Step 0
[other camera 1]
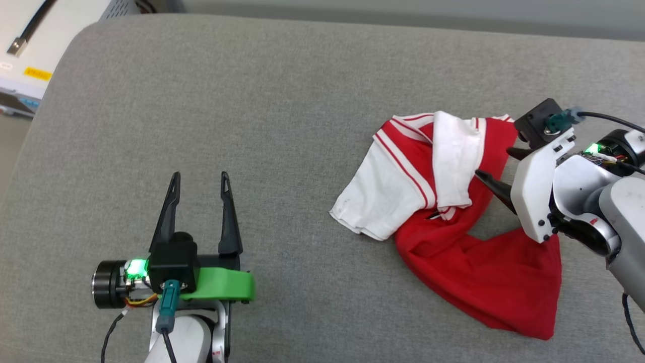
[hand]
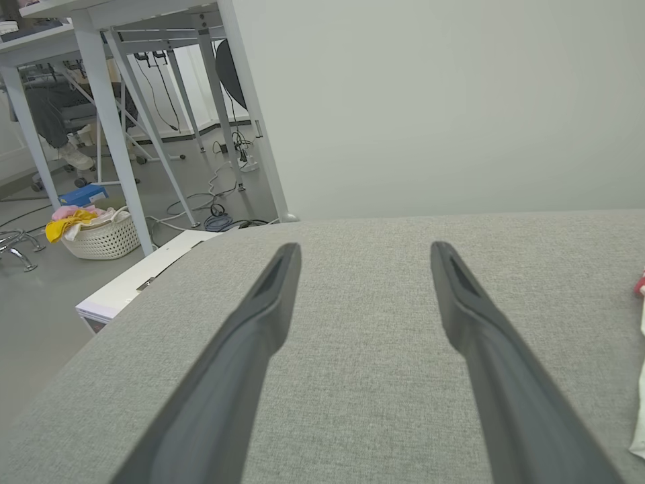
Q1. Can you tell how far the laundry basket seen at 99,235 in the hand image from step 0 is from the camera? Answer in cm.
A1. 121.4 cm.

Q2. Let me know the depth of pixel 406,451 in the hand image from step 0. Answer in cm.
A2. 18.3 cm.

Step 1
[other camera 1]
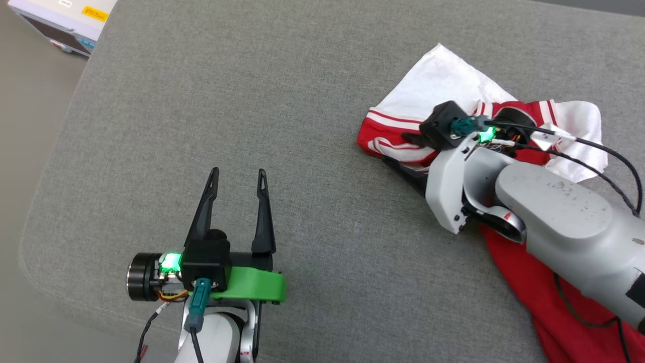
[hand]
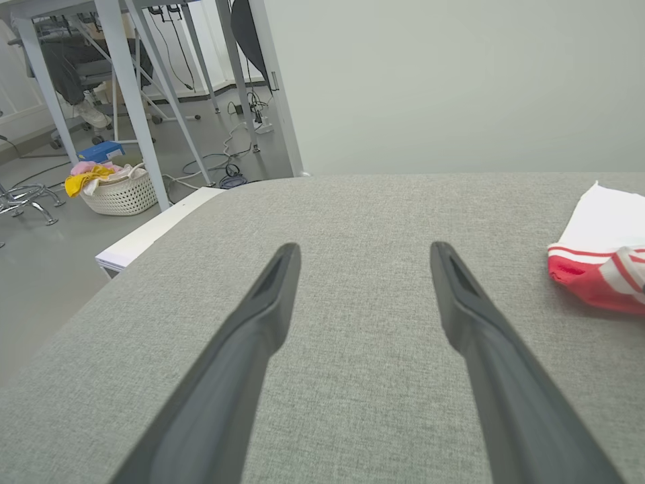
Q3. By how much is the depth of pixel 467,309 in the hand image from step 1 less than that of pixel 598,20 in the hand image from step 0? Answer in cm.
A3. 33.7 cm.

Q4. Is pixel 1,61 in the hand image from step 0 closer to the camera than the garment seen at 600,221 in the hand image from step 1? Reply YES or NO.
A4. NO.

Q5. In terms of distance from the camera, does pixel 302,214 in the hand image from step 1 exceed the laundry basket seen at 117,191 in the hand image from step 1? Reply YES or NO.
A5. NO.

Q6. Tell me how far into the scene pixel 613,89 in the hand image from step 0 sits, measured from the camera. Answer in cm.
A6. 45.2 cm.

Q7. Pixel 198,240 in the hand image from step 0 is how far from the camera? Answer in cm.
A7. 90.0 cm.

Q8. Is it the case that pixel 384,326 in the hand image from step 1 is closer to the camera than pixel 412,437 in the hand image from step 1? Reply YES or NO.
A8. NO.

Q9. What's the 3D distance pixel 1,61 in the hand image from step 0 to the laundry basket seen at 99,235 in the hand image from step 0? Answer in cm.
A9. 70.1 cm.

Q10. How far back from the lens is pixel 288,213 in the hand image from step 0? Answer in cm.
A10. 76.7 cm.

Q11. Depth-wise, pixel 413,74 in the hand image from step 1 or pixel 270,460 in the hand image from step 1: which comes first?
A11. Pixel 270,460 in the hand image from step 1.

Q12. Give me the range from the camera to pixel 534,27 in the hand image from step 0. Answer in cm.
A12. 44.2 cm.

